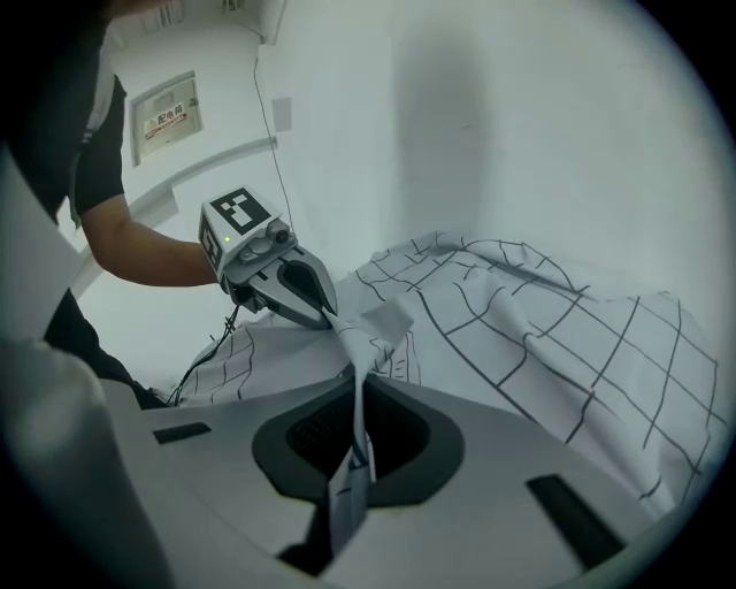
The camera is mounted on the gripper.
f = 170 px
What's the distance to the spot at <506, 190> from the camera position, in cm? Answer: Roughly 23 cm.
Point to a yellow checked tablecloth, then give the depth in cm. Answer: I can't spot any yellow checked tablecloth.
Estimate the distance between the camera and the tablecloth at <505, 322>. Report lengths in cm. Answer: About 15 cm.
